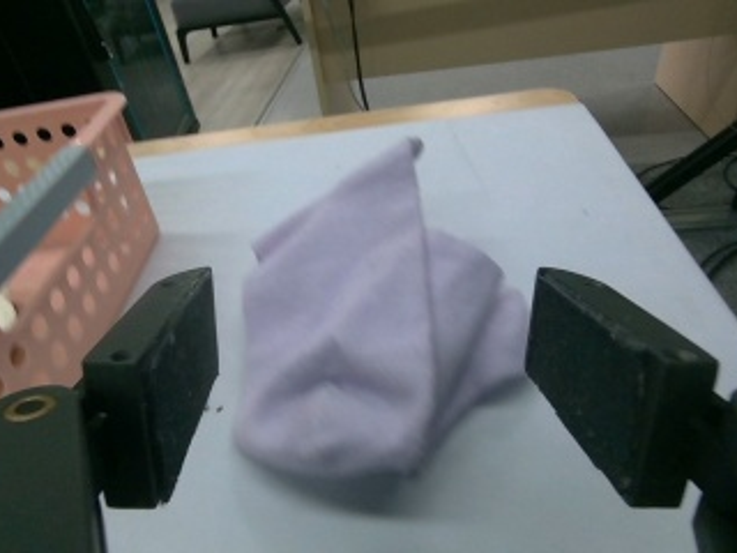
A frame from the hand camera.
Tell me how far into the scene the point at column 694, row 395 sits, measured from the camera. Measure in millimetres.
69 mm

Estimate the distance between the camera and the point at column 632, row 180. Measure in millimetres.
270 mm

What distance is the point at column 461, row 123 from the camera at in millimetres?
350 mm

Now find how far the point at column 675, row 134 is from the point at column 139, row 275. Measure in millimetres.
1721 mm

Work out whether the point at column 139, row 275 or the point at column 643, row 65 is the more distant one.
The point at column 643, row 65

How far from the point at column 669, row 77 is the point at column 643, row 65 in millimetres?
270 mm

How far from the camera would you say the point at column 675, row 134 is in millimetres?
1563 mm

